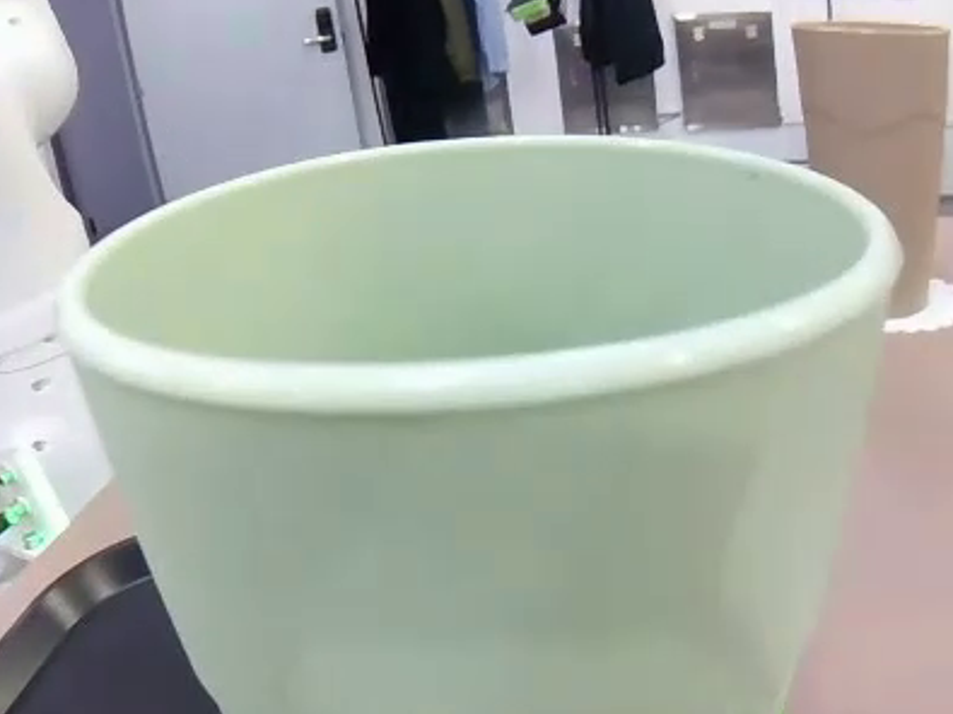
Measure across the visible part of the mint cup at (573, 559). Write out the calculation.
Actual size ≈ 6.1 cm
Edge pixels: (148, 559), (828, 559)
Size in the image = 828 − 148 = 680 px
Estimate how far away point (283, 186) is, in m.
0.110
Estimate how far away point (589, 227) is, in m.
0.117
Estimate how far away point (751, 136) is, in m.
3.466
